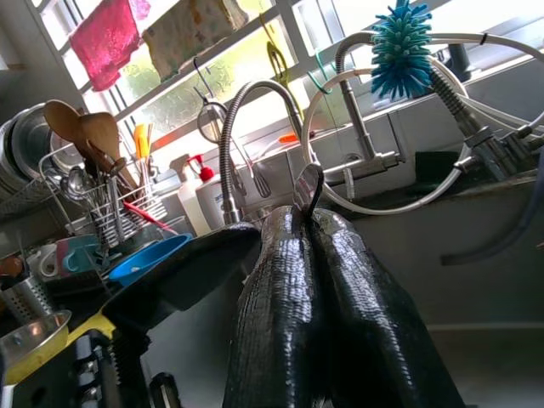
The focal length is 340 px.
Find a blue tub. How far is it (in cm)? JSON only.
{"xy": [127, 272], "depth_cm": 63.0}
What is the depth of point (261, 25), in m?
0.60
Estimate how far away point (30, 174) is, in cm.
81.6
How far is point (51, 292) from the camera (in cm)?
79.1
